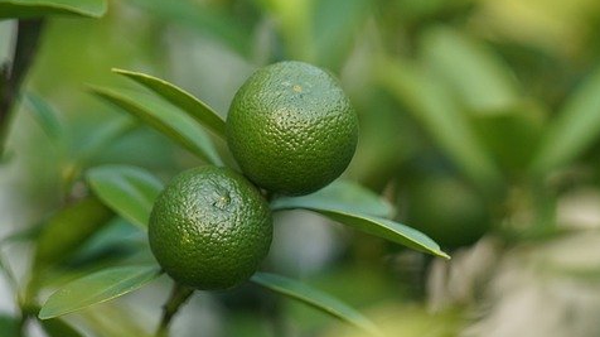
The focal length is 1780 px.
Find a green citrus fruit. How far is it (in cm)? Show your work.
Position in the image: (291, 128)
Endpoints: (269, 66), (315, 189)
Size in the image = sqrt((315 - 269)**2 + (189 - 66)**2) = 131 px
Real size ~ 3.0 cm
Depth = focal length * real size / size in the image = 1780 * 3.0 / 131 = 40.8 cm
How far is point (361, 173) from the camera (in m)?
0.61
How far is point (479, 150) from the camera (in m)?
0.58
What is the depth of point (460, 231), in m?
0.57
